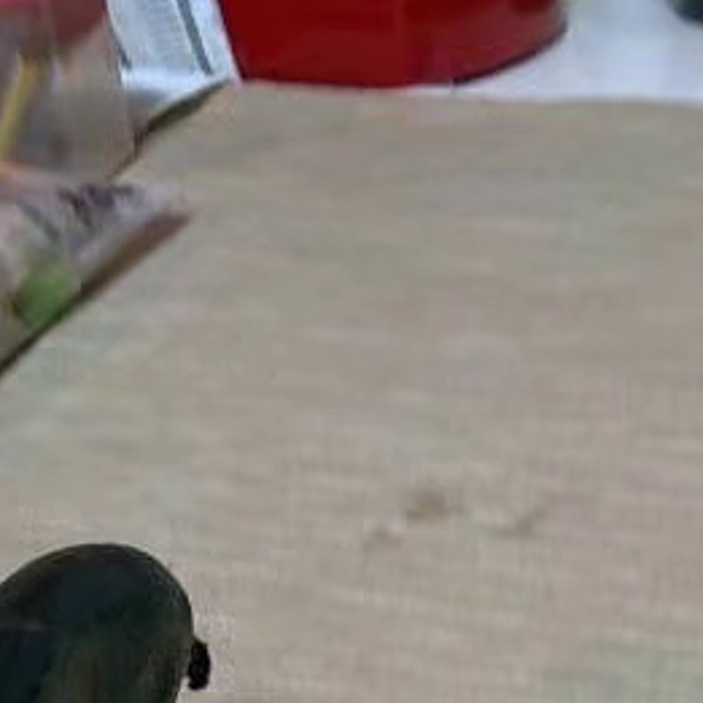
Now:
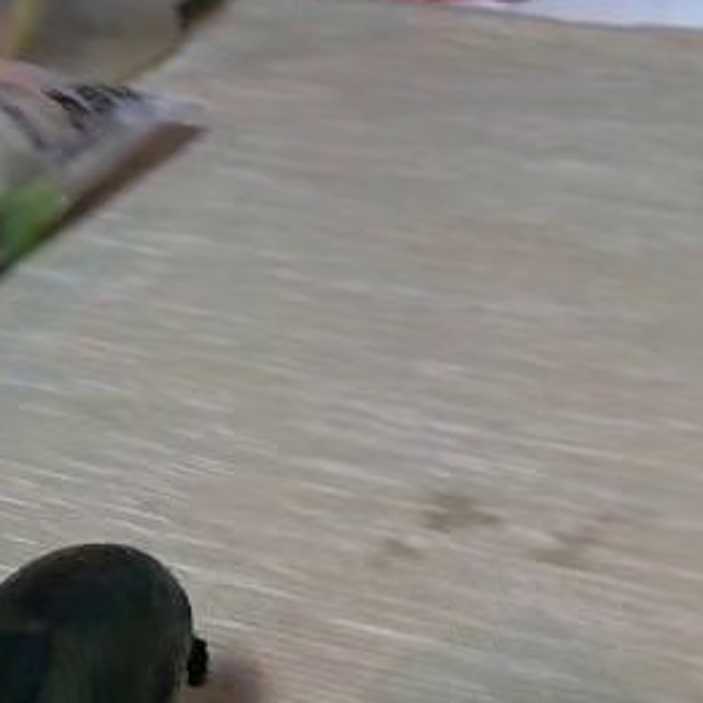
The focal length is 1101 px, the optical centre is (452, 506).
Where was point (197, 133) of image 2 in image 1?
[185, 220]
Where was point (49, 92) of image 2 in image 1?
[60, 192]
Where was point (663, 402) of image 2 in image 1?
[599, 408]
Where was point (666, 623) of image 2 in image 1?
[605, 575]
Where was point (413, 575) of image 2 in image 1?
[395, 555]
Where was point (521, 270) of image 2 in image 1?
[474, 312]
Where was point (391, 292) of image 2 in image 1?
[364, 338]
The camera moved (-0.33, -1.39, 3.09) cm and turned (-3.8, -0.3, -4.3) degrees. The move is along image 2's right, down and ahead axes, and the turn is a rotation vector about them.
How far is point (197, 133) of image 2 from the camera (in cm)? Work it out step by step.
Match in image 1: (185, 220)
Lens distortion: small
With the camera's turn undone = (185, 220) rotated by (3.8, 0.3, 4.3) degrees = (211, 121)
Disparity in x = 211 - 197 = 14 px
Pixels from centre = 211 - 452 = -241 px
Depth = (focal length * move right - pixels from centre * move ahead) / disparity = (1101 * (-0.33) - (-241) * 3.09) / 14 = (-363.33 - (-744.69)) / 14 = 381.36 / 14 = 27.2 cm
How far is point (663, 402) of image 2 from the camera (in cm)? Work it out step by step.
Match in image 1: (599, 408)
Lens distortion: small
With the camera's turn undone = (599, 408) rotated by (3.8, 0.3, 4.3) degrees = (616, 345)
Disparity in y = 345 - 402 = -57 px
Pixels from centre = 345 - 506 = -161 px
Depth = (focal length * move down - pixels from centre * move ahead) / disparity = (1101 * (-1.39) - (-161) * 3.09) / (-57) = (-1530.39 - (-497.49)) / (-57) = -1032.9 / (-57) = 18.1 cm
